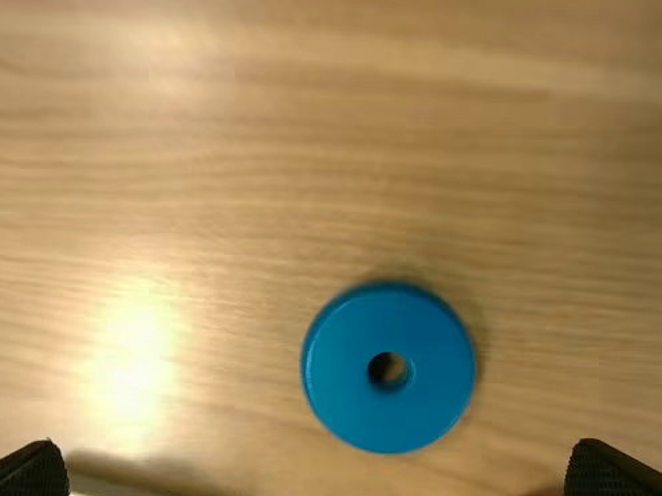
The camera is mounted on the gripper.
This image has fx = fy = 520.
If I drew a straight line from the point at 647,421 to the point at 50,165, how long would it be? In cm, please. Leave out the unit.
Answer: 26.8
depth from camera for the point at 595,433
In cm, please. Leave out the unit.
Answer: 20.8
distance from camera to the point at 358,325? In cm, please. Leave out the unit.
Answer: 19.3
